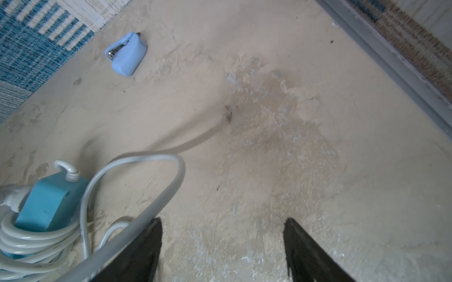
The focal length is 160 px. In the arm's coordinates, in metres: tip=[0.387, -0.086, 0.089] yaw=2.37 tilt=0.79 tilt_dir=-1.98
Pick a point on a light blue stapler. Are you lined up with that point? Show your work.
Light blue stapler: at (126, 52)
Spot straight below the gripper: (248, 211)
Gap right in the image ≈ -0.169 m
Gap up in the image ≈ 0.201 m
Image right, in the arm's axes = (cos(yaw), sin(yaw)) = (cos(2.37), sin(2.37)) = (-0.717, 0.697)
Image up, in the arm's axes = (-sin(yaw), cos(yaw)) = (-0.697, -0.717)
Move = gap right × image right + gap up × image up = -0.169 × (-0.717, 0.697) + 0.201 × (-0.697, -0.717) = (-0.019, -0.262) m
Goal = tip + move = (0.387, -0.086) + (-0.019, -0.262) = (0.368, -0.348) m
Distance to move = √((-0.019)² + (-0.262)²) = 0.263 m
Lined up (within 0.02 m)? 0.263 ≥ 0.02, so no
